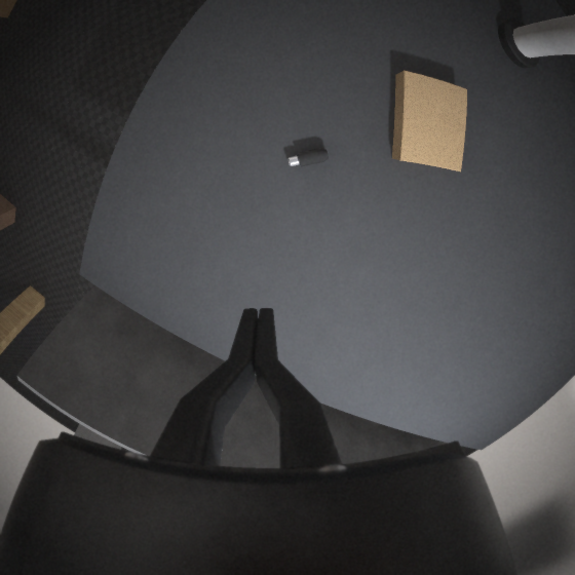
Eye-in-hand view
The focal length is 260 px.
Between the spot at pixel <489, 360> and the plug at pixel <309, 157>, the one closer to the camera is the plug at pixel <309, 157>.
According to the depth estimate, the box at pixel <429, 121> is 25.3 cm from the camera.
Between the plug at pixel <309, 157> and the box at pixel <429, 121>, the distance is 16.6 cm.
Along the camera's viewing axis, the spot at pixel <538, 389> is 66.3 cm out.
